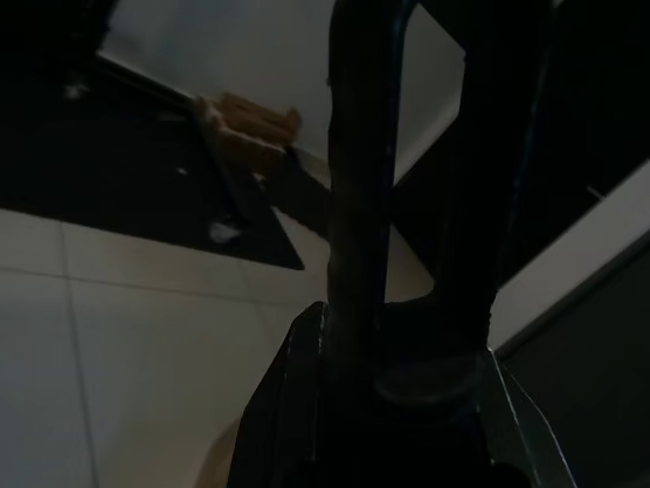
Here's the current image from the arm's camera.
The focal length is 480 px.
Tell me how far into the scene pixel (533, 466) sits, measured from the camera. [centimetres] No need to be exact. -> 6 cm
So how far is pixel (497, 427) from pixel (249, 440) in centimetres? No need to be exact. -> 3 cm
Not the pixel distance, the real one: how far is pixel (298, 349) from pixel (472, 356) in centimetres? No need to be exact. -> 3 cm
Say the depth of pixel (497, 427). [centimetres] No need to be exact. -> 6 cm
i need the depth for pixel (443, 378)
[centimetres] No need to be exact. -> 7 cm
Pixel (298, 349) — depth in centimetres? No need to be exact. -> 8 cm
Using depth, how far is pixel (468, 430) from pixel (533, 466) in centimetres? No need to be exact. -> 1 cm
